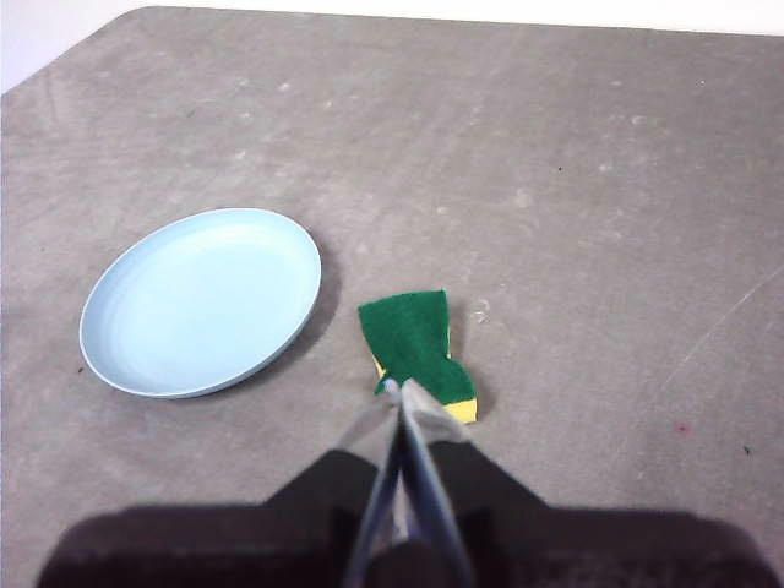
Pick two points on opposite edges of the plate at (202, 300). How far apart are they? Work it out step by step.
True size ≈ 20.0 cm
Opposite edges: (92, 369), (312, 238)
Size in pixels = sqrt((312 - 92)^2 + (369 - 238)^2) = 256 px
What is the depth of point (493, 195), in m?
0.524
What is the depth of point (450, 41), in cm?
72.8
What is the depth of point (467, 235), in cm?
49.4
